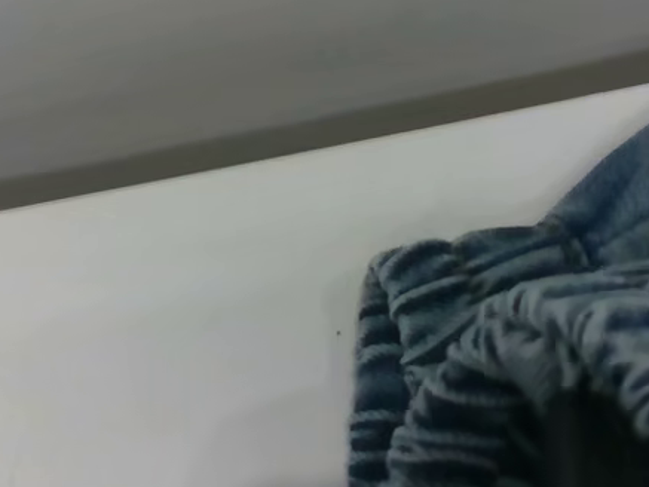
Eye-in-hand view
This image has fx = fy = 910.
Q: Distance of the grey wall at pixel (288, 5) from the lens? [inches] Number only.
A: 9.5
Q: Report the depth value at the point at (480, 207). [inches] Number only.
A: 8.0
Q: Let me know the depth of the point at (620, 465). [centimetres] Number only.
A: 10.5
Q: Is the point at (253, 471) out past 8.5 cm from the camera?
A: yes
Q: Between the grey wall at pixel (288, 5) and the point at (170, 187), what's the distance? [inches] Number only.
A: 2.5
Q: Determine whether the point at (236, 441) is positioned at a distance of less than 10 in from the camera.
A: yes
